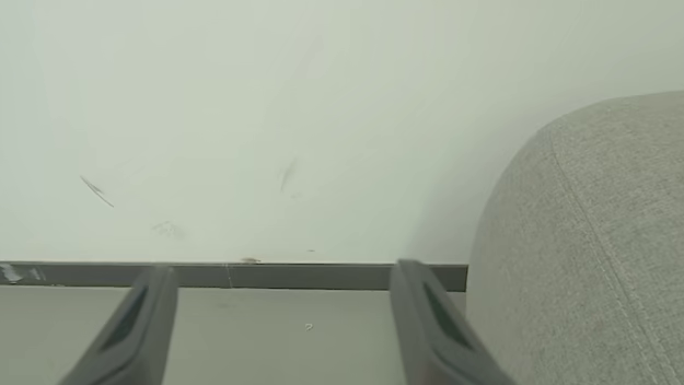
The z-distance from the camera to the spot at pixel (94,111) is 60.6cm.
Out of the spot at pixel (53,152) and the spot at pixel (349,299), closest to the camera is the spot at pixel (53,152).
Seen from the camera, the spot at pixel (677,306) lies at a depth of 27.1cm.
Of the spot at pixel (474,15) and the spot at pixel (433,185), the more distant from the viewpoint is the spot at pixel (433,185).
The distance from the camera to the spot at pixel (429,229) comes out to 69.6cm.
